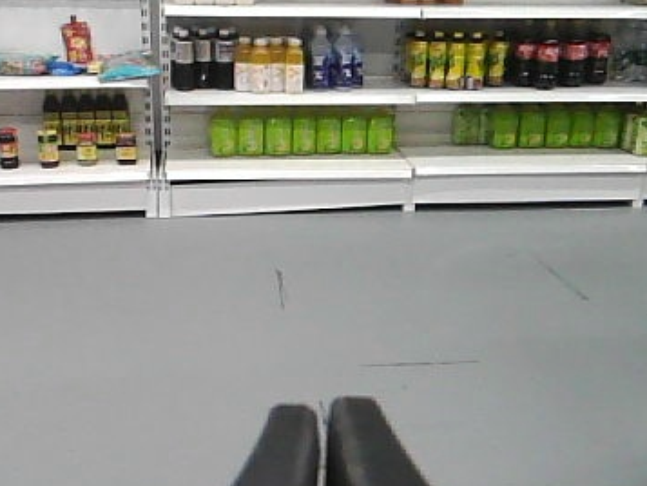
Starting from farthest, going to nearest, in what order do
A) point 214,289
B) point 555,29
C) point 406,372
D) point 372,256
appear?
point 555,29
point 372,256
point 214,289
point 406,372

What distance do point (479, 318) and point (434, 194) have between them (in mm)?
919

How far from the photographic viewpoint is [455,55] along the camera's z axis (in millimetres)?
3180

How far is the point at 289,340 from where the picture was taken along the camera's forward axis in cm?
223.4

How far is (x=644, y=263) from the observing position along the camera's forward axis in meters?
2.809

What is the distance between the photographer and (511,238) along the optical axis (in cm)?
299.4

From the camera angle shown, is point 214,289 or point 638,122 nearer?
point 214,289

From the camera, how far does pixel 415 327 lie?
2.325 m

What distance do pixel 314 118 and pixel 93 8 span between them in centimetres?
88.1

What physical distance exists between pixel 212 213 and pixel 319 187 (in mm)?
384

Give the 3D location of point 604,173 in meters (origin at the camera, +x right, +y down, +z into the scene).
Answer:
(1.028, -0.256, 3.288)

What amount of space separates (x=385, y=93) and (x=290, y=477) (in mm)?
3126

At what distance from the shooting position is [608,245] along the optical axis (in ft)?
9.664

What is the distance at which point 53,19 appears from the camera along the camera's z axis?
3201mm

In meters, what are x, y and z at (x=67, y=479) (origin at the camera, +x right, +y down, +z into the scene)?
(-0.469, 0.435, 1.661)

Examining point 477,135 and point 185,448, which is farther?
point 477,135

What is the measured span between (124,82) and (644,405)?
6.210ft

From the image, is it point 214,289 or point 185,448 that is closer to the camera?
point 185,448

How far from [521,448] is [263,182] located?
1.564m

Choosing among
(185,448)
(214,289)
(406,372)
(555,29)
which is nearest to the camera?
(185,448)

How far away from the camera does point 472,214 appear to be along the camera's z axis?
3.214 meters

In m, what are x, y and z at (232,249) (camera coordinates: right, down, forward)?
(-0.283, 0.020, 2.808)

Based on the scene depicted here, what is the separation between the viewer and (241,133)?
321.7 cm
